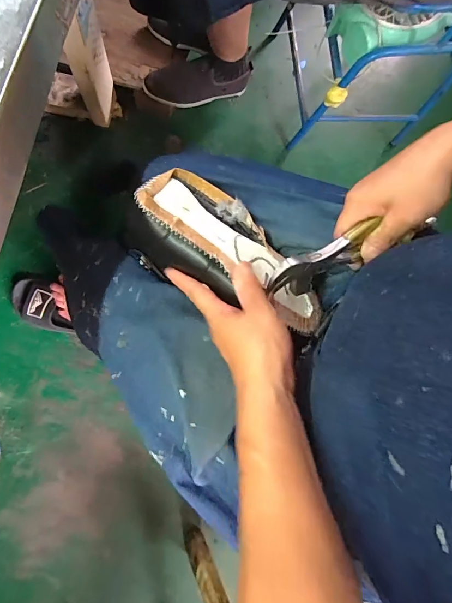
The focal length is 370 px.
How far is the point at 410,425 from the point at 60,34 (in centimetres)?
42.4

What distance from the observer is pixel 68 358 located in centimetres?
89.6

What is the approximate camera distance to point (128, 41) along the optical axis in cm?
84.0

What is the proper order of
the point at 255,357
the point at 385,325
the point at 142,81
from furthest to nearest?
the point at 142,81 > the point at 255,357 > the point at 385,325

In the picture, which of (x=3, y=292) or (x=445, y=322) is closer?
(x=445, y=322)

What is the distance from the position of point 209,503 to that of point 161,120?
0.91 meters

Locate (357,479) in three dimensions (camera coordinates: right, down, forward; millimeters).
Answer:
(89, 119, 308)

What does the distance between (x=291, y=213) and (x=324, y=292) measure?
3.79 inches

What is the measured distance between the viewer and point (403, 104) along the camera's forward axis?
1.02 metres

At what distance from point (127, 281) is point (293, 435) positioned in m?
0.23

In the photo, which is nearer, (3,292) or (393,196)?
(393,196)

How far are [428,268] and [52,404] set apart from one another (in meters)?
0.87

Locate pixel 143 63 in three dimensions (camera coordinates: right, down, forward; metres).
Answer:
(-0.217, -0.626, 0.850)

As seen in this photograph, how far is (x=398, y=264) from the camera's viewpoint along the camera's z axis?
0.29m

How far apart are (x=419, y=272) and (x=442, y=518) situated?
5.33 inches

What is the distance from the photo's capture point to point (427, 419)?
9.49 inches

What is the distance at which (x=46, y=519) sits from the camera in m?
0.86

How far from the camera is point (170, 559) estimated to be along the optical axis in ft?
3.01

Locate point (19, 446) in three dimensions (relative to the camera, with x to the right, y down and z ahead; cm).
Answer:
(-47.2, 31.5, 86.6)

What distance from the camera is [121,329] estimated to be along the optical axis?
0.42 m

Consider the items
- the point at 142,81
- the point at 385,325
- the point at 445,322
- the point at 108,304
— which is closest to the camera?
the point at 445,322

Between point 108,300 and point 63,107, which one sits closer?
point 108,300

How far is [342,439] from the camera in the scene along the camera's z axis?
1.044 feet
